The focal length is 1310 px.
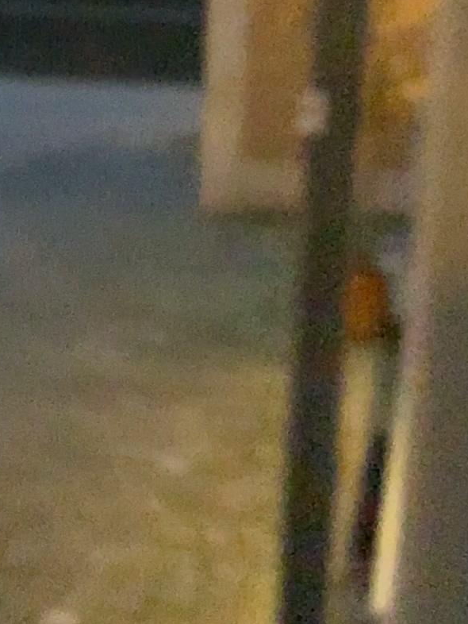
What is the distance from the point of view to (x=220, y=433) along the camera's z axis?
14.4 feet

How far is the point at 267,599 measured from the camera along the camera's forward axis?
3.16 meters

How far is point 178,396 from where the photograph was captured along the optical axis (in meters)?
4.78

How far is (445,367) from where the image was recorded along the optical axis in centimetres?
78

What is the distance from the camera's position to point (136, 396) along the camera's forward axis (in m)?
4.78

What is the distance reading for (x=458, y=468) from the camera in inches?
30.8

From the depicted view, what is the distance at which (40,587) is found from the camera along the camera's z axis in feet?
10.7
